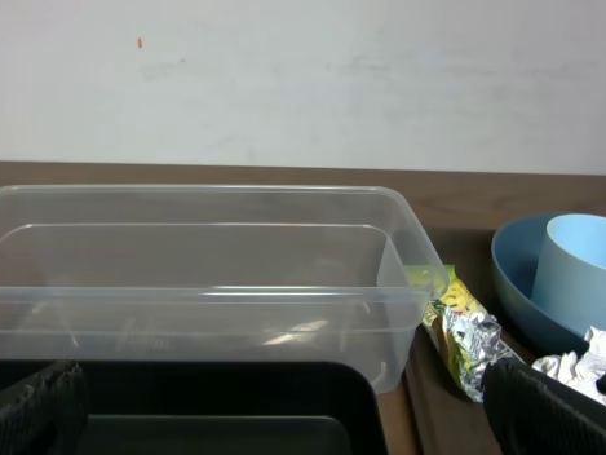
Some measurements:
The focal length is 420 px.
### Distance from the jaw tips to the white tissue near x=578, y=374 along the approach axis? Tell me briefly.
10.7 centimeters or so.

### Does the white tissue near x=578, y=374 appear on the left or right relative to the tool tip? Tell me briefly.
The answer is right.

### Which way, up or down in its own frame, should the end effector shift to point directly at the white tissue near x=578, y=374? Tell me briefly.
Move down.

